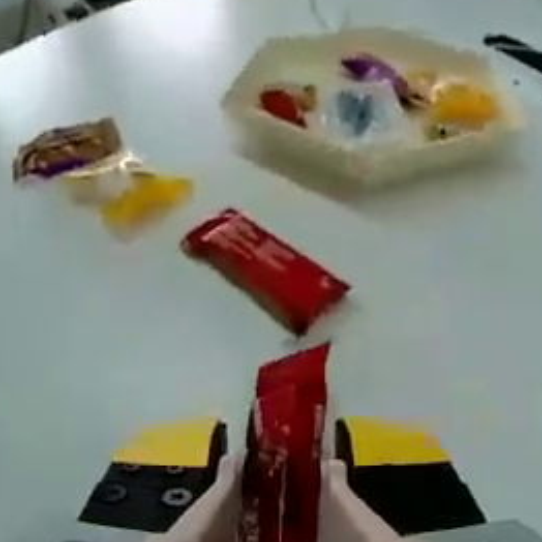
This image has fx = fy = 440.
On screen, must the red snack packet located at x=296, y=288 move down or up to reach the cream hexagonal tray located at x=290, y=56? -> up
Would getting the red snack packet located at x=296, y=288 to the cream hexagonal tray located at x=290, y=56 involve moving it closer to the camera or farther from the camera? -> farther
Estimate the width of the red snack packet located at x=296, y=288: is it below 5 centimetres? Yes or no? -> yes
